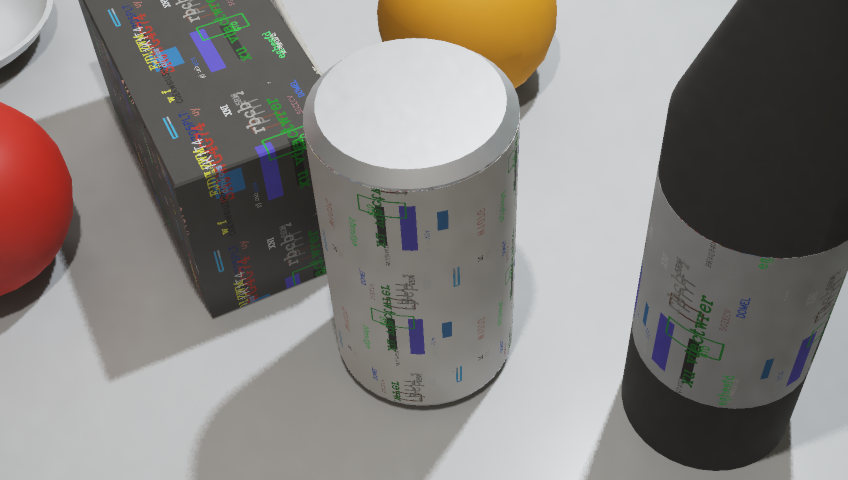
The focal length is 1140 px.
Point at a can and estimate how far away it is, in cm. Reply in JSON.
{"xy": [417, 214], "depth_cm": 33.3}
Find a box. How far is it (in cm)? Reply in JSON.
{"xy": [218, 135], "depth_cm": 40.4}
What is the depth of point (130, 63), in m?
0.431
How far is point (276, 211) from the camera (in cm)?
42.0
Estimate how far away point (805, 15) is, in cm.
26.5
